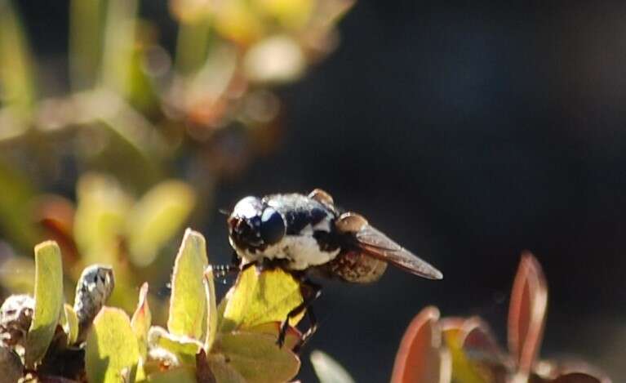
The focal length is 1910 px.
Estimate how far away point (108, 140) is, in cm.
24.0
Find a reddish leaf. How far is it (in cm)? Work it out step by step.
Pixel: (526, 312)
Edges: (523, 372), (530, 253)
Span in pixels = sqrt((530 - 523)^2 + (372 - 253)^2) = 119 px
Physical span: about 1.0 cm
Depth = focal length * physical span / span in pixels = 1910 * 1.0 / 119 = 16.1 cm
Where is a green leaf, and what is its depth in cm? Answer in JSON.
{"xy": [45, 300], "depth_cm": 14.6}
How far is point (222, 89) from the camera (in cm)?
24.7
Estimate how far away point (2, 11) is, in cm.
24.8
